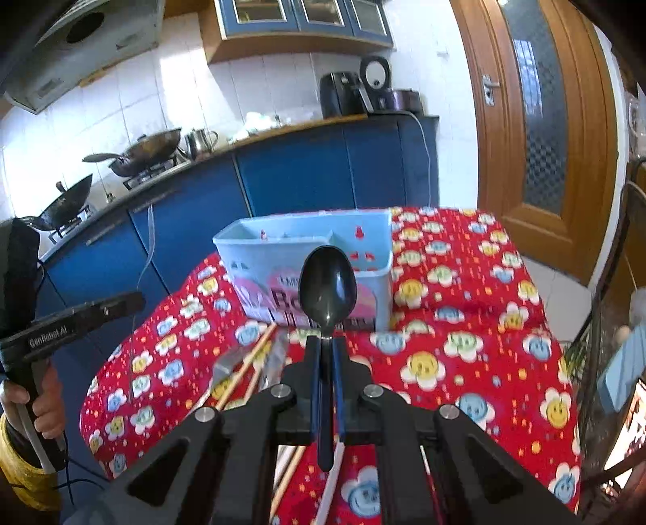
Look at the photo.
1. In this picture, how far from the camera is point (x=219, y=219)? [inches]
29.7 inches
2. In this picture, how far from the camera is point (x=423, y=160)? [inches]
49.6 inches
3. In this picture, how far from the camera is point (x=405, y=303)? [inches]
11.3 inches
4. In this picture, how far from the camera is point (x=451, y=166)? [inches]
51.1 inches
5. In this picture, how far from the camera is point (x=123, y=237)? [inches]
22.4 inches
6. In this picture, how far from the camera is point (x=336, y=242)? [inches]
10.8 inches
